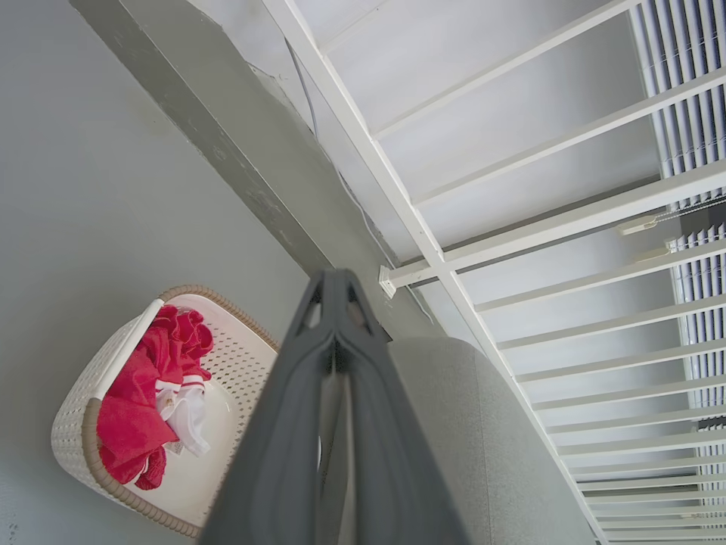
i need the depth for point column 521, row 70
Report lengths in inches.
34.0 in.
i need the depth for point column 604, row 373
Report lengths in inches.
49.8 in.
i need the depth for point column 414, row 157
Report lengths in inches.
41.0 in.
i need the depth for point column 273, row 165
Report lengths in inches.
29.2 in.
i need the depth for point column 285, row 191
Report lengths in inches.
29.6 in.
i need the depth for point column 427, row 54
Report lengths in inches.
34.0 in.
